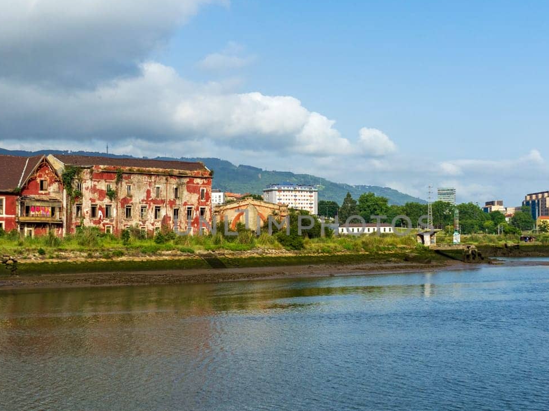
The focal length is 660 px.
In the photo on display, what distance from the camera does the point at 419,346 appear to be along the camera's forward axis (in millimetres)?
23469

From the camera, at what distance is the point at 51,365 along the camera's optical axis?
21000mm

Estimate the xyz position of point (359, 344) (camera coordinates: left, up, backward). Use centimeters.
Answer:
(-320, -520, -2434)

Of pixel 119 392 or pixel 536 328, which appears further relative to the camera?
pixel 536 328

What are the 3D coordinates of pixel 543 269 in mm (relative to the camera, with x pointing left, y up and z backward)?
(-29341, -6944, -70295)

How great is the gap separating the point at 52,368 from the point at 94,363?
1297 millimetres

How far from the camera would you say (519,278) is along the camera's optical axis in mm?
58003

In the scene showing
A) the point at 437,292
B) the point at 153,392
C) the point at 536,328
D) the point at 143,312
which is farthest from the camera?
the point at 437,292

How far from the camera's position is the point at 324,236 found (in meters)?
75.1

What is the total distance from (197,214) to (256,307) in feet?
105

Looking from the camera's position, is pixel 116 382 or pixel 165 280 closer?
pixel 116 382

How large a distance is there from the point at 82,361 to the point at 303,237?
49133 millimetres

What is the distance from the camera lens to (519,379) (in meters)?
18.2

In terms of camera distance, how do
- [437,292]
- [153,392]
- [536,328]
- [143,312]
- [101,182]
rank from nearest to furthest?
[153,392]
[536,328]
[143,312]
[437,292]
[101,182]

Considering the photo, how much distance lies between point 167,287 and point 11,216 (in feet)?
58.6

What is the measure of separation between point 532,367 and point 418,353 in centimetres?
386

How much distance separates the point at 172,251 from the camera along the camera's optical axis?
56.9 metres

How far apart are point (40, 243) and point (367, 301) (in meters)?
27.4

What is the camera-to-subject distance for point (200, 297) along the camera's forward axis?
1575 inches

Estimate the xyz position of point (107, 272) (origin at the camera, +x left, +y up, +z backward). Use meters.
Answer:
(12.65, -5.11, -50.36)

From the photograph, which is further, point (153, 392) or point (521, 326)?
point (521, 326)

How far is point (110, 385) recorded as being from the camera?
18.4 m

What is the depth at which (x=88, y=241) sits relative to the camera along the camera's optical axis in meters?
54.9
